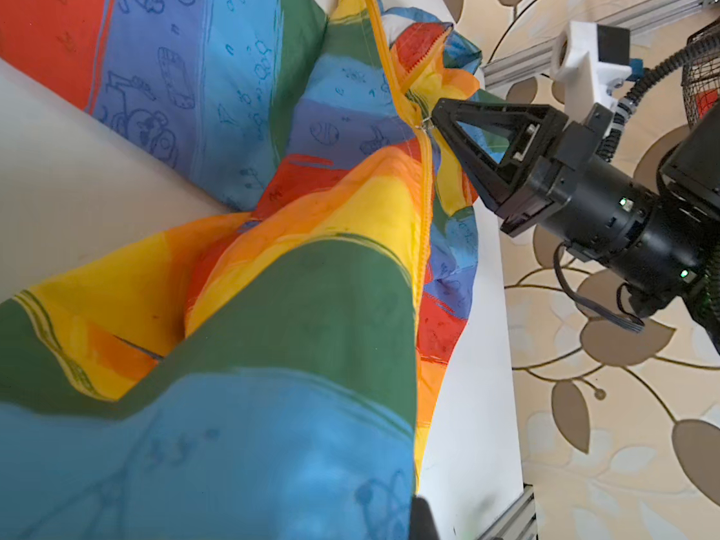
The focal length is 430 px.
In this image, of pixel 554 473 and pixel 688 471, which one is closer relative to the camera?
pixel 688 471

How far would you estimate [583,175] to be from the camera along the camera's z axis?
0.28 m

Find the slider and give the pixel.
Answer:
(425, 124)

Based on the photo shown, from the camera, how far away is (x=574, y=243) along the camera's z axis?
29.6 cm

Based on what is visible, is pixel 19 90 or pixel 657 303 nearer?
pixel 19 90

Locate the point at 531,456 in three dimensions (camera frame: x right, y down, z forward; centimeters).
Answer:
(30.1, 30.5, 72.5)

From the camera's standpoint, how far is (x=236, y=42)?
10.98 inches

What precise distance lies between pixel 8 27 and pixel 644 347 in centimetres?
79.0

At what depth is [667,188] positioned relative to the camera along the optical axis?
0.29m

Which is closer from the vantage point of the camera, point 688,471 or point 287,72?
point 287,72

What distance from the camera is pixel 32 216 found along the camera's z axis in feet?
0.58

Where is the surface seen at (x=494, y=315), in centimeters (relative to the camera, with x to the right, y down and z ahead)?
(21.1, 6.7, 65.7)

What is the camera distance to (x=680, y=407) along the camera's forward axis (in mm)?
618

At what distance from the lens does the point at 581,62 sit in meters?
0.33

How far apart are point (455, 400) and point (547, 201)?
278mm

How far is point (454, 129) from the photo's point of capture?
324 mm

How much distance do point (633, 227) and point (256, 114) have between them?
0.860 ft

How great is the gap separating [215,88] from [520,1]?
66.2cm
